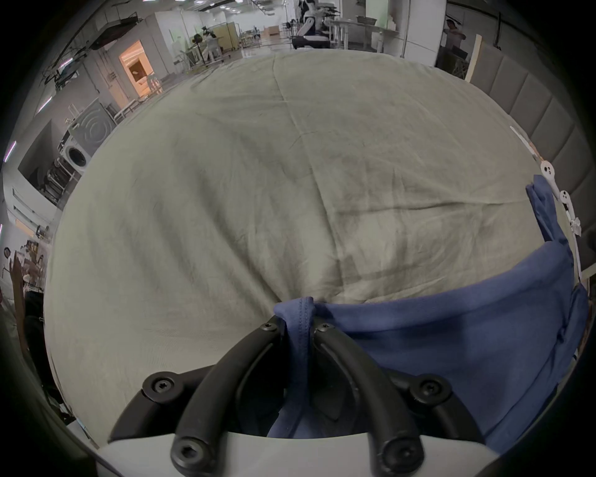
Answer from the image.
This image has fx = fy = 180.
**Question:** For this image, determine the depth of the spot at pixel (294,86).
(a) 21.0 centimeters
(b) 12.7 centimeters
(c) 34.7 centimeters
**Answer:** (a)

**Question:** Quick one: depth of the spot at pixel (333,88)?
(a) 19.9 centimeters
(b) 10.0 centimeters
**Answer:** (a)

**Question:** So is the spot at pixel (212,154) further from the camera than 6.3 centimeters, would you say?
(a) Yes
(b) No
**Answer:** (a)

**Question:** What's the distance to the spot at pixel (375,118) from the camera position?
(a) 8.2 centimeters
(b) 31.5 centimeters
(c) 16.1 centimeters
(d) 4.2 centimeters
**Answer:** (c)

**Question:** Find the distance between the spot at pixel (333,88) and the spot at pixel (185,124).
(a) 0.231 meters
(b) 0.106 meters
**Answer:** (a)

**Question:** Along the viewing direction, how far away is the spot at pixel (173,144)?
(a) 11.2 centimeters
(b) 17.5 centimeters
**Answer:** (b)

